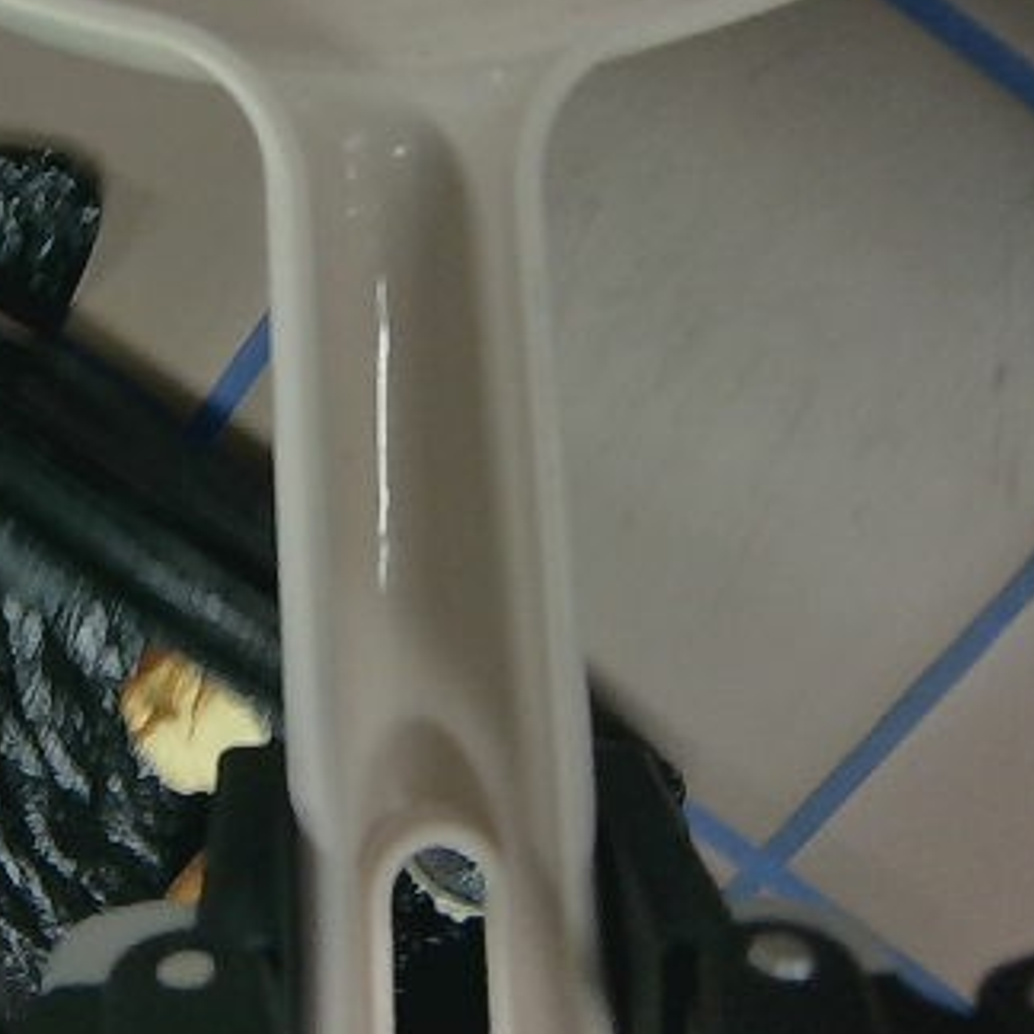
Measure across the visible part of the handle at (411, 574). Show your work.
Physical size: about 2.8 cm
Edges: (283, 584), (566, 564)
Size in pixels = sqrt((566 - 283)^2 + (584 - 564)^2) = 284 px
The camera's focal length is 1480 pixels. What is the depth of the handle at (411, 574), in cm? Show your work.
Distance = focal length * physical size / size in pixels = 1480 * 2.8 / 284 = 14.6 cm
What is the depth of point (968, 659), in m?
0.464
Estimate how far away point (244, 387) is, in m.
0.477
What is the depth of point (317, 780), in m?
0.140
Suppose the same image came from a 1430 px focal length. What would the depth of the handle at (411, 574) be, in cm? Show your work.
Distance = focal length * physical size / size in pixels = 1430 * 2.8 / 284 = 14.1 cm
